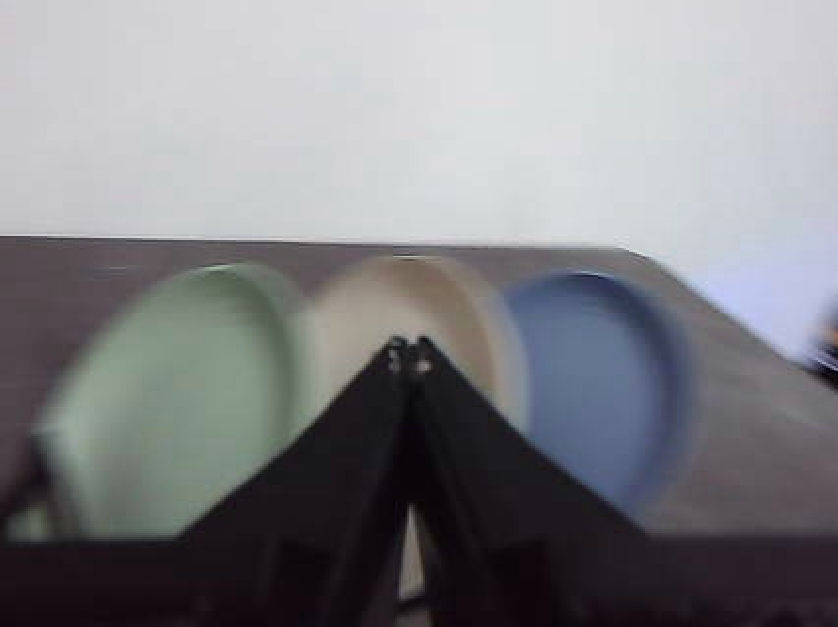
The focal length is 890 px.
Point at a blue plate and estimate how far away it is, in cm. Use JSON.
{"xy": [610, 358], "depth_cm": 61.4}
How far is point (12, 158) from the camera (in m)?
0.75
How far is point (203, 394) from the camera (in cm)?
48.8
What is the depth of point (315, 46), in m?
0.83
